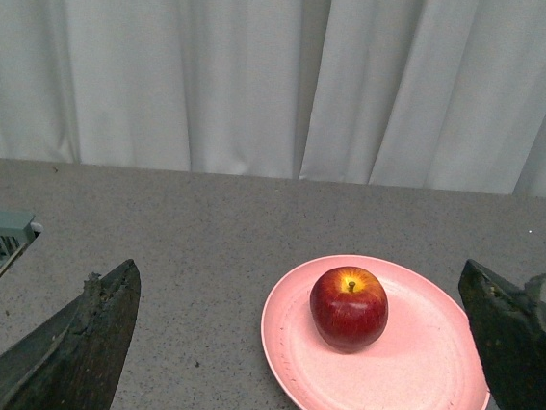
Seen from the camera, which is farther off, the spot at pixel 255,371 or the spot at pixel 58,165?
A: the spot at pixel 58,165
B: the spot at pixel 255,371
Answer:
A
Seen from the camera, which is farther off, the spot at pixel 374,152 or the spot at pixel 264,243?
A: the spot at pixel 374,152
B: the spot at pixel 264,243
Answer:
A
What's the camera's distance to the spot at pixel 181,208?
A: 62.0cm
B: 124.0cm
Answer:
A
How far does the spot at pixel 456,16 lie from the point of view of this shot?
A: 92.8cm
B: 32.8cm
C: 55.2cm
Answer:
C
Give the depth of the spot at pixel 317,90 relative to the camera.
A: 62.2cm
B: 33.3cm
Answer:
A
